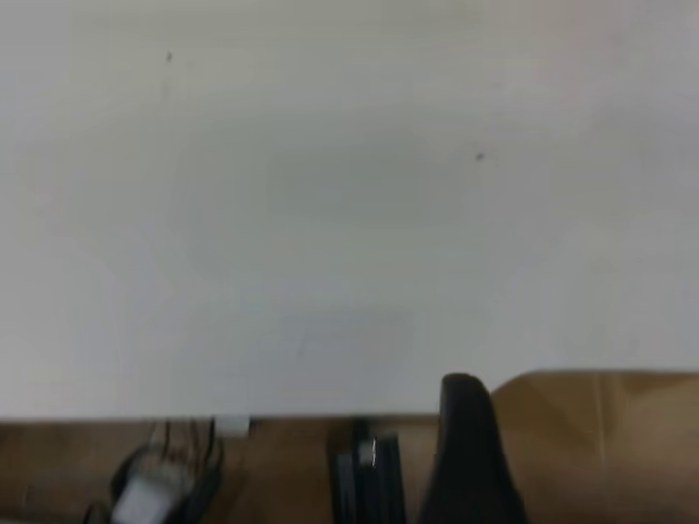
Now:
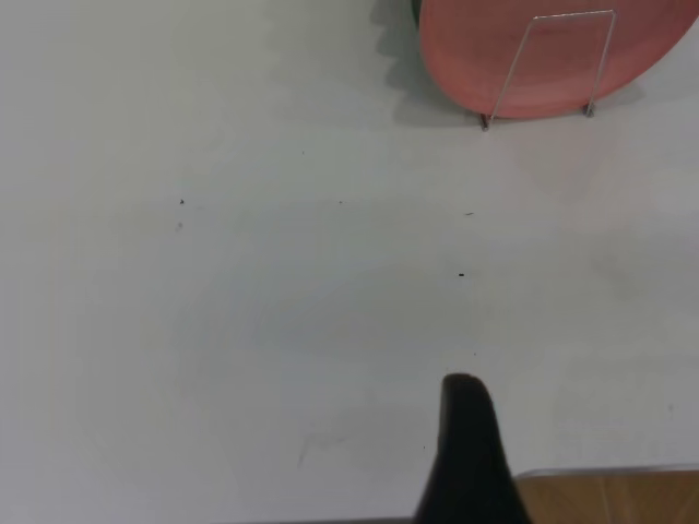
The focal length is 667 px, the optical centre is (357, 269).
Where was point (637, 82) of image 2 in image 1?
out of view
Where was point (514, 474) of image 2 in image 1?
[519, 374]
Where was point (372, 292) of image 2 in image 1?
[380, 180]
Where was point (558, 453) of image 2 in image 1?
[566, 355]
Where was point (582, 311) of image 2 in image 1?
[605, 206]
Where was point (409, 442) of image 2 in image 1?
[413, 340]
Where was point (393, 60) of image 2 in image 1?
out of view
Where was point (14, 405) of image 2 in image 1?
[3, 292]
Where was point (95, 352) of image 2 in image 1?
[84, 238]
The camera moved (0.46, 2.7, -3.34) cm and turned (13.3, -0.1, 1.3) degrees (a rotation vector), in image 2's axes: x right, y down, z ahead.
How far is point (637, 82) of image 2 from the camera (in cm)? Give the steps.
In image 1: out of view, so can't triangulate
Depth ≈ 55.2 cm
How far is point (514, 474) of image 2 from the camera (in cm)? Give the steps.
In image 1: (519, 374)
Lens distortion: small
Corrected for the turn = (519, 374) rotated by (-13.3, 0.1, -1.3) degrees = (535, 538)
Parallax in y = 538 - 474 = 64 px
Pixels from centre = 538 - 269 = 269 px
Depth = (focal length * move down - pixels from centre * move ahead) / parallax = (667 * 2.7 - 269 * (-3.34)) / 64 = (1800.9 - (-898.46)) / 64 = 2699.36 / 64 = 42.2 cm
